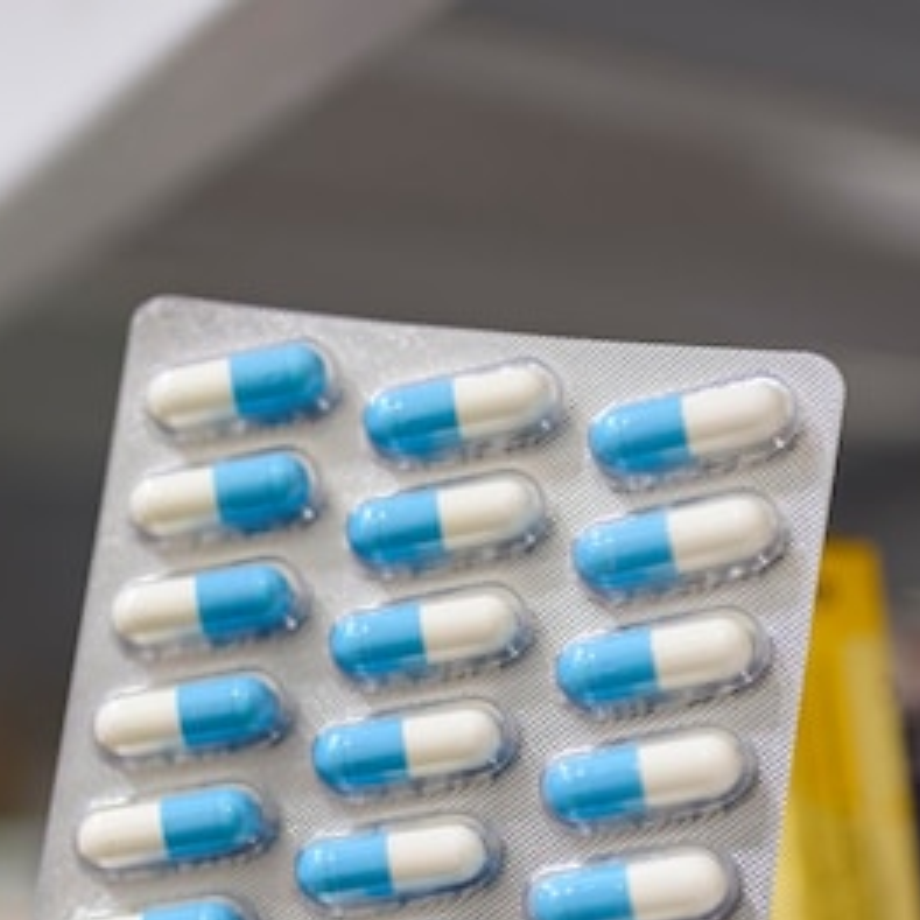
[request] distance from camera to the capsule near (648, 778)?
a) 344mm
b) 181mm
c) 654mm
d) 1241mm
[reply] a
[request] How much does the capsule near (648, 778) measure along its longest side?
a) 37mm
b) 23mm
[reply] b
